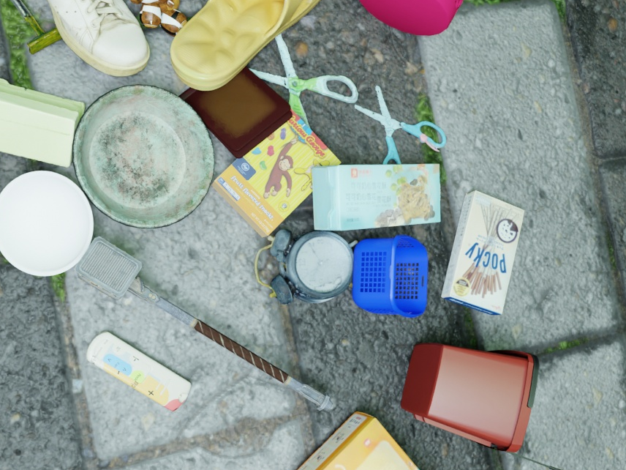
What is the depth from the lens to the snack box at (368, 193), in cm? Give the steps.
Opposite edges: (312, 197), (440, 193)
Actual span parallel to the image plane ≈ 15.6 cm
Span in pixels = √((440 − 312)² + (197 − 193)²) = 128 px
Focal length ≈ 670 px
Depth = focal length × actual span / span in pixels = 670 × 15.6 / 128 = 81.7 cm
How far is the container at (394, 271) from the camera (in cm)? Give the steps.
Opposite edges: (398, 235), (398, 315)
Actual span parallel to the image plane ≈ 9.7 cm
Span in pixels = 315 − 235 = 80 px
Depth = focal length × actual span / span in pixels = 670 × 9.7 / 80 = 81.2 cm
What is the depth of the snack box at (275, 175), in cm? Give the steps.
Opposite edges: (237, 212), (316, 134)
Actual span parallel to the image plane ≈ 13.4 cm
Span in pixels = √((316 − 237)² + (212 − 134)²) = 111 px
Depth = focal length × actual span / span in pixels = 670 × 13.4 / 111 = 80.9 cm
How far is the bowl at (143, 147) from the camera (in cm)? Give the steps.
Opposite edges: (143, 84), (143, 228)
Actual span parallel to the image plane ≈ 16.1 cm
Span in pixels = 228 − 84 = 144 px
Depth = focal length × actual span / span in pixels = 670 × 16.1 / 144 = 74.9 cm
